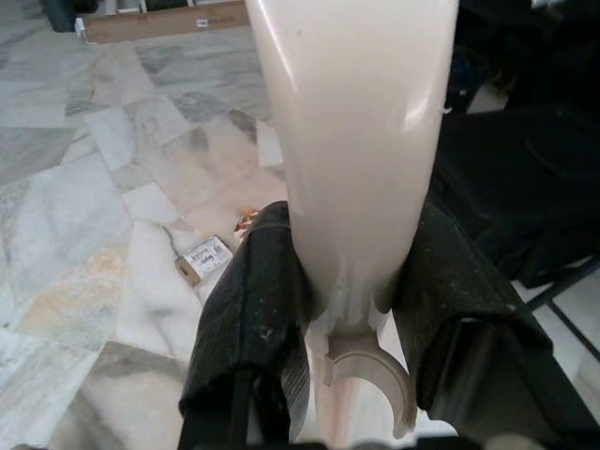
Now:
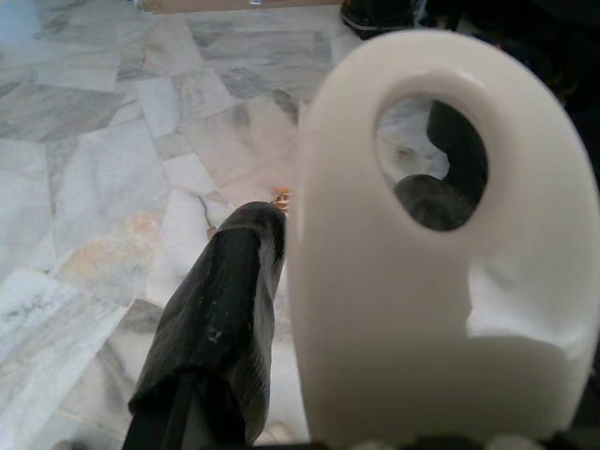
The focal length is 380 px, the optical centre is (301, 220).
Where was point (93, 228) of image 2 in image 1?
[53, 272]
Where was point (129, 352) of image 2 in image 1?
[104, 399]
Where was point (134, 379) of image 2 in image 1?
[112, 427]
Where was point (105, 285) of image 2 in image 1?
[72, 331]
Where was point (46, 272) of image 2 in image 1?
[5, 326]
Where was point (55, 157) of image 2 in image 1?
[6, 201]
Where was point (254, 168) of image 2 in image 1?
[217, 191]
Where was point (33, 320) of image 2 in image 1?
out of view
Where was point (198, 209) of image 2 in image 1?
[163, 240]
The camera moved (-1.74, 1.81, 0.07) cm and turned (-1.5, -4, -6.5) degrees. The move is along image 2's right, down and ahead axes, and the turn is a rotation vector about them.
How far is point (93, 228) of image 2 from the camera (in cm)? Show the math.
In image 1: (53, 272)
Lens distortion: small
With the camera's turn undone = (53, 272) rotated by (1.5, 4, 6.5) degrees = (86, 234)
Parallax in x = 86 - 93 = -7 px, too small to triangulate
Depth ≈ 97.8 cm
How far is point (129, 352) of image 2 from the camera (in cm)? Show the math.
In image 1: (104, 399)
Lens distortion: small
With the camera's turn undone = (104, 399) rotated by (1.5, 4, 6.5) degrees = (121, 360)
Parallax in x = 121 - 129 = -8 px, too small to triangulate
Depth ≈ 78.7 cm
